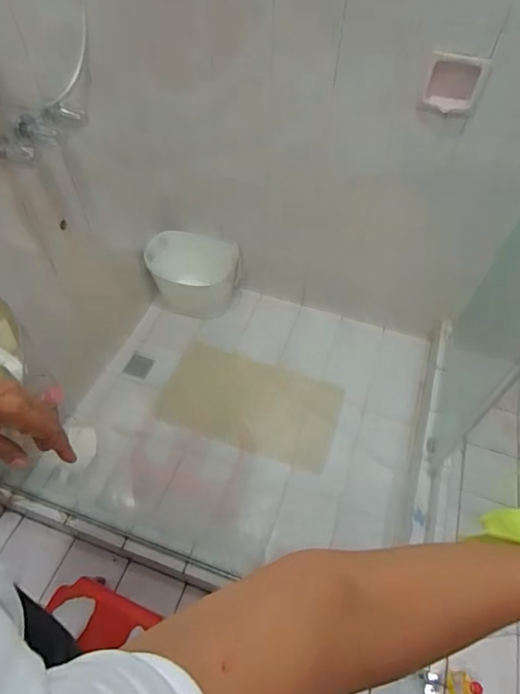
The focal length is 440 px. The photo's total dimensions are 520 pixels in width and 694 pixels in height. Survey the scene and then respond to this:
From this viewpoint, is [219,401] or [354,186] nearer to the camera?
[354,186]

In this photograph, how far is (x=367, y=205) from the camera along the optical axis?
179.5 centimetres

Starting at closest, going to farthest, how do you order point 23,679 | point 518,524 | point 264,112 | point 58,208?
point 23,679
point 518,524
point 58,208
point 264,112

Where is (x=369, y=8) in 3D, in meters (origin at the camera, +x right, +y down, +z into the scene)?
(0.315, -0.966, 1.241)

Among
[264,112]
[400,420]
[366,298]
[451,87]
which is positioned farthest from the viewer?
[366,298]

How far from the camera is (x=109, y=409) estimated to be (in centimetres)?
184.5

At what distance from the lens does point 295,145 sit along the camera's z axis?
5.451ft

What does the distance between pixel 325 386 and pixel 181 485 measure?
736 mm

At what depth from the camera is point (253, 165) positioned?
70.10 inches

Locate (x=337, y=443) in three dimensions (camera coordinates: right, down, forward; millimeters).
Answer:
(339, 420, 1918)

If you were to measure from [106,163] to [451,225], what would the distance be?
136.0 cm

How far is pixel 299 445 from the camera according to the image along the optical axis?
1.757 m

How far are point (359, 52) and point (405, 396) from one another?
1267 mm

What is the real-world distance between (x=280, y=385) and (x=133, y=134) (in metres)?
1.177

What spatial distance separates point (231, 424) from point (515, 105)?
4.850 feet

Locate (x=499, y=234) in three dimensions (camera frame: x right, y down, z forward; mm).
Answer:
(912, -429, 1648)

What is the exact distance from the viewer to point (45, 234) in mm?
1347

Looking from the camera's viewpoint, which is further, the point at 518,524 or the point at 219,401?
the point at 219,401

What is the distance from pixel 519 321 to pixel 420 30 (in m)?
1.145

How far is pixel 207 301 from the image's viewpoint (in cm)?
216.9

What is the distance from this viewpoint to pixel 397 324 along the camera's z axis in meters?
2.113

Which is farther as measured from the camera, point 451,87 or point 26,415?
point 451,87

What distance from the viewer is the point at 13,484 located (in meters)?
1.477
